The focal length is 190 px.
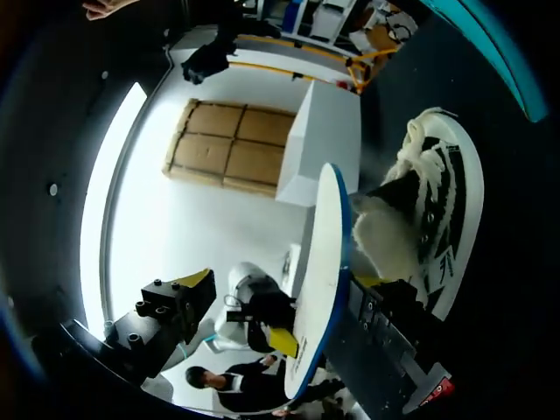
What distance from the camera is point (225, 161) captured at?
1.446m

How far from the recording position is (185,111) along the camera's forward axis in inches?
57.74

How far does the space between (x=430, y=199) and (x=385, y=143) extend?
0.237 metres

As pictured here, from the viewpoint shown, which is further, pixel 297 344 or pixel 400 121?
pixel 400 121

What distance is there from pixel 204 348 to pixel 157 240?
119.7 centimetres

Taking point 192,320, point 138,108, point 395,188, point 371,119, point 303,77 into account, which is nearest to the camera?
point 192,320

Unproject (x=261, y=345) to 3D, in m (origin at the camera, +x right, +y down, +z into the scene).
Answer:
(-0.028, 0.214, 0.228)

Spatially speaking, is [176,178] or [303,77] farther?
[176,178]

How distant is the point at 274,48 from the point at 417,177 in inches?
85.25

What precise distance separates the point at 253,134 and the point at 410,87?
1.416 meters

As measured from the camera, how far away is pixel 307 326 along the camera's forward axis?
0.134 meters

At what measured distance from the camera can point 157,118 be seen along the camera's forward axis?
1.556m

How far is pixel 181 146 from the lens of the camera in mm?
1431

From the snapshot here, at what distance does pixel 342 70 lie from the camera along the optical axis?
1.530 meters

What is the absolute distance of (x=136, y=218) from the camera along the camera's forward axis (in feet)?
4.594

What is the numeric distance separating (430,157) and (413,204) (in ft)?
0.174

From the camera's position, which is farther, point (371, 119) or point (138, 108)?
point (138, 108)

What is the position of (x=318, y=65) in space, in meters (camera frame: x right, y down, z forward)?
(0.409, -1.496, 1.500)

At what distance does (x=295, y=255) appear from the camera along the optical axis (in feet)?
4.366

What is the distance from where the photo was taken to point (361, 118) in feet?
1.328

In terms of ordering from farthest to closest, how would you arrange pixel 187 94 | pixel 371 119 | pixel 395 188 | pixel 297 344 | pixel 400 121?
1. pixel 187 94
2. pixel 371 119
3. pixel 400 121
4. pixel 297 344
5. pixel 395 188

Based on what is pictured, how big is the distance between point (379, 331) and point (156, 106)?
2458 mm

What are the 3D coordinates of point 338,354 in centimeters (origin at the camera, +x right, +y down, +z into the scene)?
(11.7, 29.3, 26.6)
